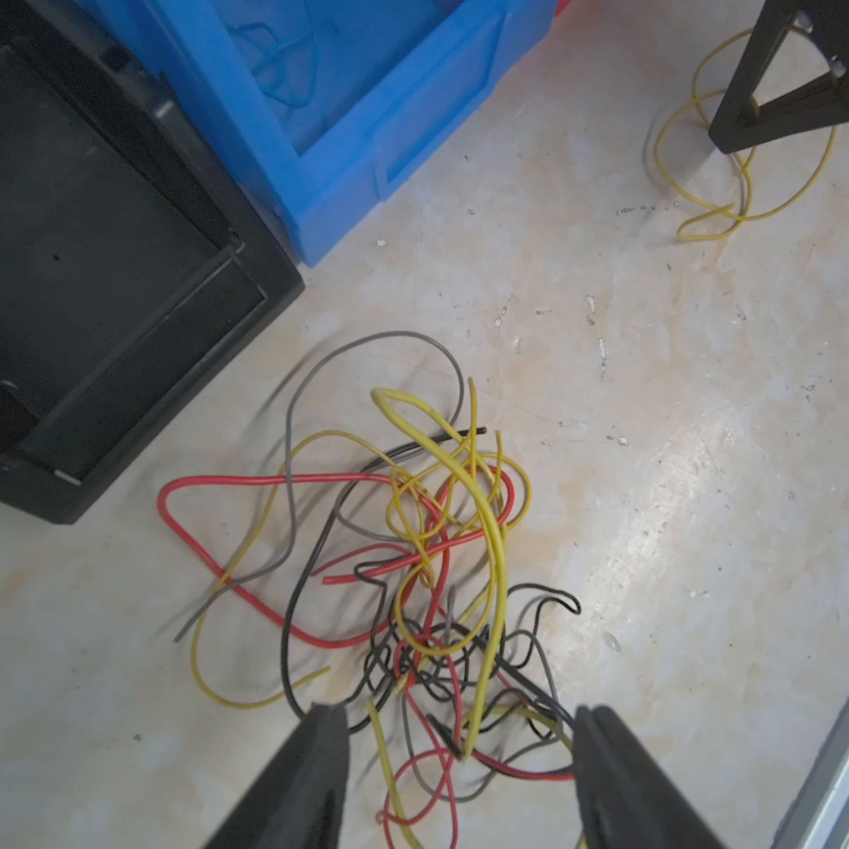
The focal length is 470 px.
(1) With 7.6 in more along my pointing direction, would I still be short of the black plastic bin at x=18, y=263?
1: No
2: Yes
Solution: 1: No
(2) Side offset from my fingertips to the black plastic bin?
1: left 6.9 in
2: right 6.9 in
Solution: 1: left 6.9 in
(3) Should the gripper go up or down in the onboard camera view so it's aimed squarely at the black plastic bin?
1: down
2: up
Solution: 2: up
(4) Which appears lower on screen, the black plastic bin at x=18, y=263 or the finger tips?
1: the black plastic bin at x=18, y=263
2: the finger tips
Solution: 2: the finger tips
